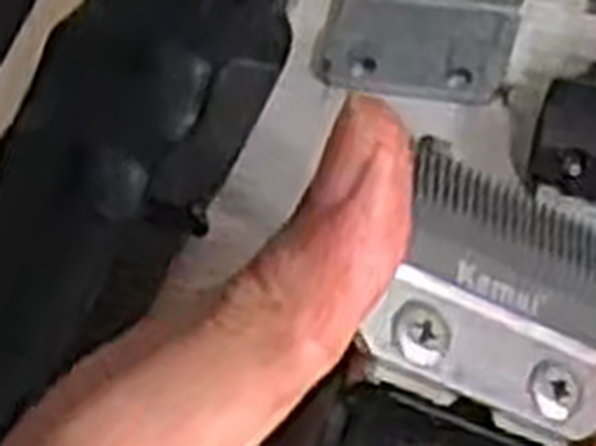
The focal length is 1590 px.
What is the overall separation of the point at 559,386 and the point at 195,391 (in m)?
0.057

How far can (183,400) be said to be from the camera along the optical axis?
227 mm

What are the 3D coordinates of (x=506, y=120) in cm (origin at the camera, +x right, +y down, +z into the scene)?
(5.0, -2.5, 37.8)

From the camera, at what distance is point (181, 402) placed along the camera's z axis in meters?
0.227

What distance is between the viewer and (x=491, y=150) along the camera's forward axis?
1.226 ft

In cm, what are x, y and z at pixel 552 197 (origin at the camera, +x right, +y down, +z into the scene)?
(5.8, -0.6, 35.7)

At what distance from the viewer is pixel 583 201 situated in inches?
13.99

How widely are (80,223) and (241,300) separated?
12.0 centimetres

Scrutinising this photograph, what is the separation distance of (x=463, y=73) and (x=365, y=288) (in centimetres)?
17.3

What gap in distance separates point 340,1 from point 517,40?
48mm

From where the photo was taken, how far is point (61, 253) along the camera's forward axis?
341 millimetres

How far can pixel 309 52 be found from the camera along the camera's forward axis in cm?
40.8

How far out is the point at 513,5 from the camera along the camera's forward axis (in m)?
0.397

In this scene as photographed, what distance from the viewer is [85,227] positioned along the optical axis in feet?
1.119

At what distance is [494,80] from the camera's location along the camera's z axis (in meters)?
0.386

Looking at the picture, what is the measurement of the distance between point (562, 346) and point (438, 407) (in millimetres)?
22

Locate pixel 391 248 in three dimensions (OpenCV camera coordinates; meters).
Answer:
(0.013, 0.004, 0.224)

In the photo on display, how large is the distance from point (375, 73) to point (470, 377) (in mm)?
168
